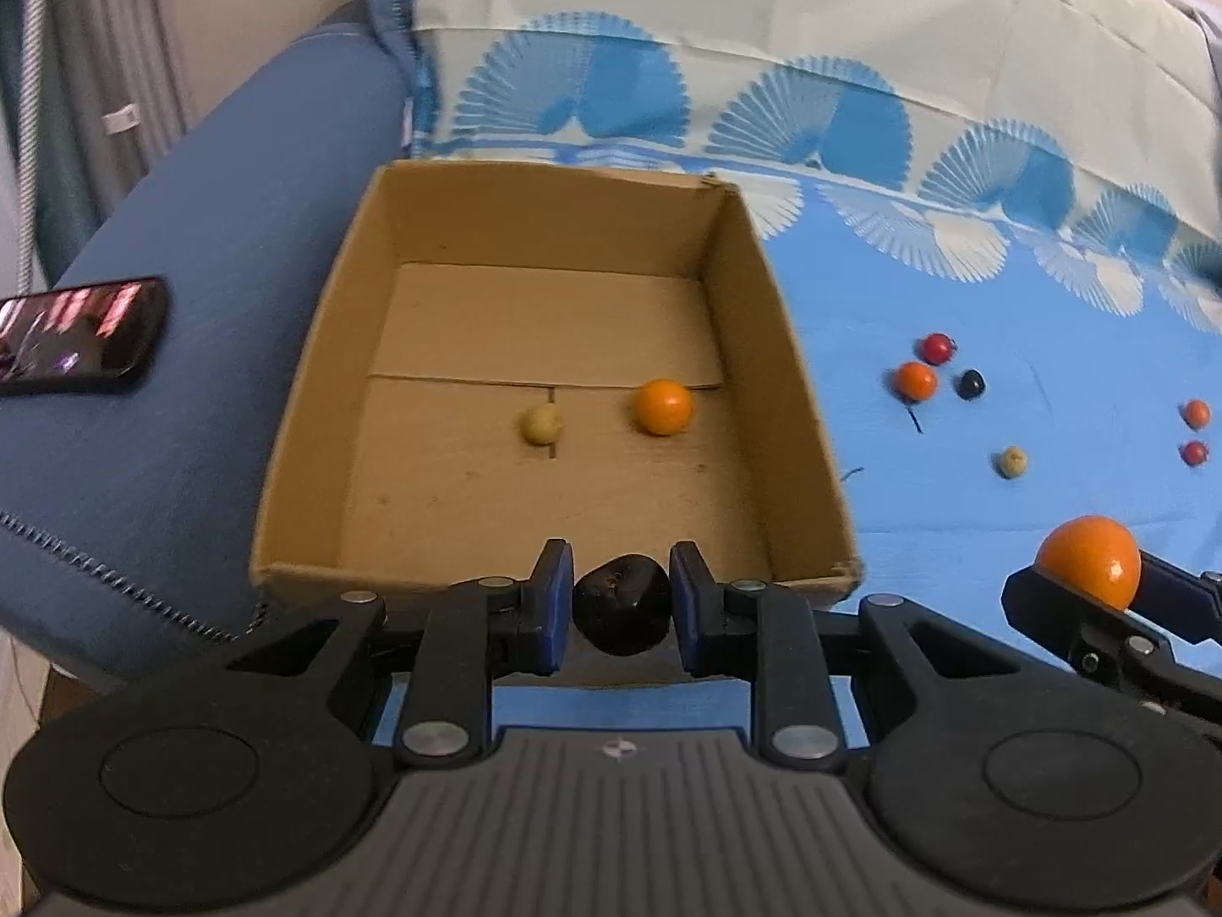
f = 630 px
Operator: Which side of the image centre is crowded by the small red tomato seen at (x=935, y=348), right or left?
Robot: Right.
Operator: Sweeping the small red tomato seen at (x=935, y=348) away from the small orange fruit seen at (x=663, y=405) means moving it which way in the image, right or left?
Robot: Right.
